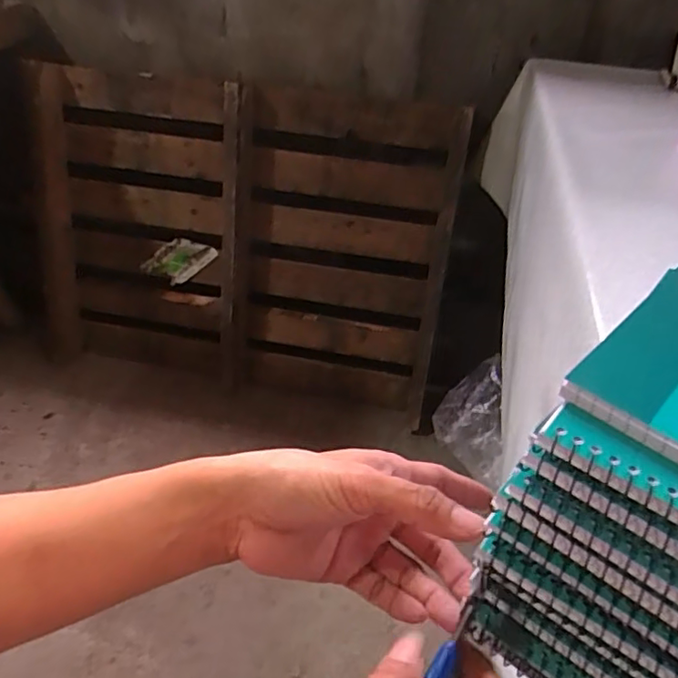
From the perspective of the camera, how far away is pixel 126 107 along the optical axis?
1.287 meters

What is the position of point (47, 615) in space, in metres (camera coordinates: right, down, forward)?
(-0.136, 0.129, 0.267)

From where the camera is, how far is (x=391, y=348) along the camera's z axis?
1419 mm

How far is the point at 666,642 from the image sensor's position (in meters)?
0.196

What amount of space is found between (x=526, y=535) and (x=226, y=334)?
1.322m

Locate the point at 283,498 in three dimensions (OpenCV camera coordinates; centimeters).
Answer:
(-2.5, 7.3, 25.9)

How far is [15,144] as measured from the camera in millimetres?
1316

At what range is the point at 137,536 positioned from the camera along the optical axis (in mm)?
265

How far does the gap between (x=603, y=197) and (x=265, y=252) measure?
0.826 metres

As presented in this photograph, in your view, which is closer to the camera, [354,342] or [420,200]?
[420,200]

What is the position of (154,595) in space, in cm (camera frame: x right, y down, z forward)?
(-34.8, 48.4, 107.9)

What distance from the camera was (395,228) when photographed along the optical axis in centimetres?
130.3

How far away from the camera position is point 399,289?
53.56 inches

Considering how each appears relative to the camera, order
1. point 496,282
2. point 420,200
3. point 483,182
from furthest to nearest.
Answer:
1. point 496,282
2. point 420,200
3. point 483,182

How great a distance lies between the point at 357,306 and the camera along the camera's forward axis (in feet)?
4.548

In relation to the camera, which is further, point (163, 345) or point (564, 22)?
point (163, 345)

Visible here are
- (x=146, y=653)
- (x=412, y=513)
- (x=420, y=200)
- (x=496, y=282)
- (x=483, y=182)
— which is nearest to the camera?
(x=412, y=513)

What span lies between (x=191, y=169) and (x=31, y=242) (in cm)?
48.1

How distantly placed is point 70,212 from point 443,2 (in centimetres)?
97.7

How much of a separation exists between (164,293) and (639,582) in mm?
1401

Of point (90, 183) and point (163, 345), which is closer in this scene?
point (90, 183)

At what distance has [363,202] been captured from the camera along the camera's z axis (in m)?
1.292

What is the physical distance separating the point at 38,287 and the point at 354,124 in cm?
91.8
